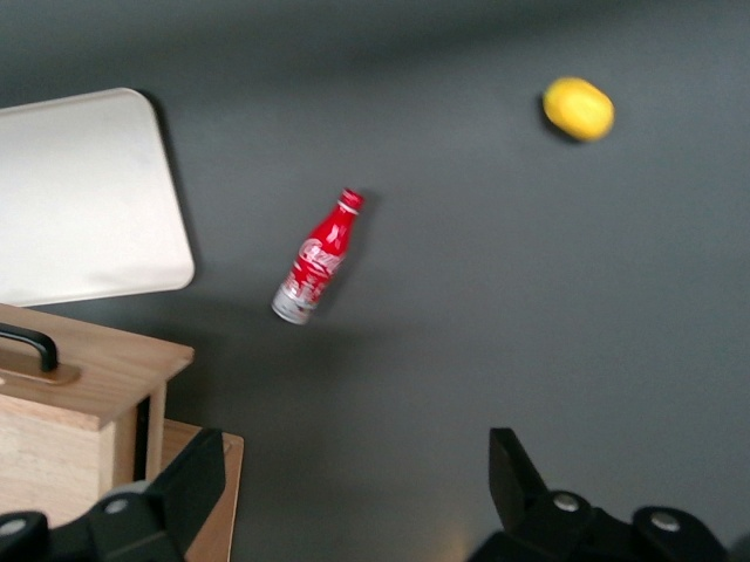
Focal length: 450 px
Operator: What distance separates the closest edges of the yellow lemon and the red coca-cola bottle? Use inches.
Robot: 9.2
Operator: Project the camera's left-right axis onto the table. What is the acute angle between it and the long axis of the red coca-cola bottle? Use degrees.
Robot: 60
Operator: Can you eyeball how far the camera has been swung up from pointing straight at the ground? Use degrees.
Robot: 14
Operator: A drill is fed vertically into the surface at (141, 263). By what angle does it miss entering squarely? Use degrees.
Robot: 1
